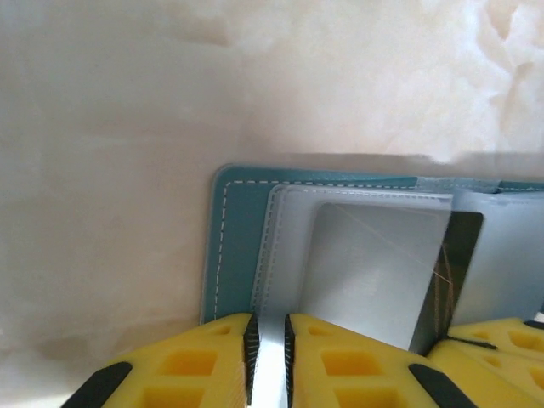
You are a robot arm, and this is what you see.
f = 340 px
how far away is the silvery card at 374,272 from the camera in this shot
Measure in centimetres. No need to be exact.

10 centimetres

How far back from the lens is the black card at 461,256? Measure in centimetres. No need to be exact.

12 centimetres

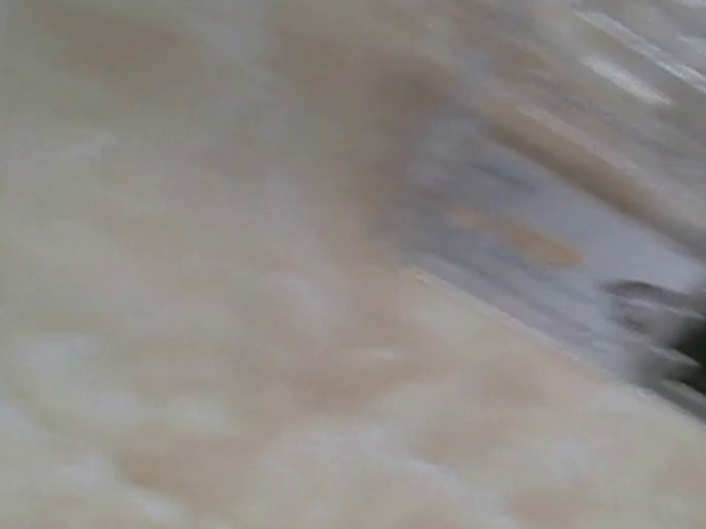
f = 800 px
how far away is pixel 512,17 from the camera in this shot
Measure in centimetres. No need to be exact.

32 centimetres

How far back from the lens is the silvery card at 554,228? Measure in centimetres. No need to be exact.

25 centimetres

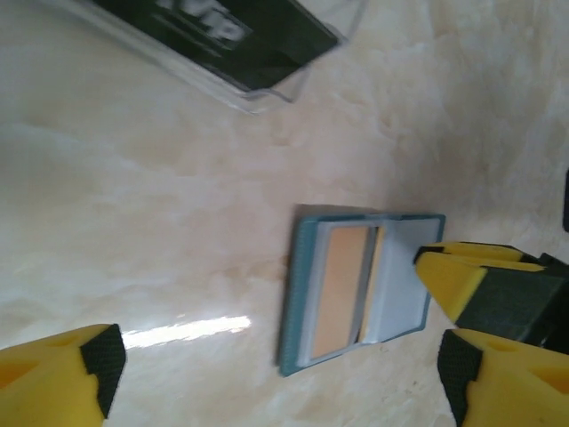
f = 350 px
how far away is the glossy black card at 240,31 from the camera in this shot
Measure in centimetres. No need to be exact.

14 centimetres

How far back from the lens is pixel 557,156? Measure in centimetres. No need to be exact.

42 centimetres

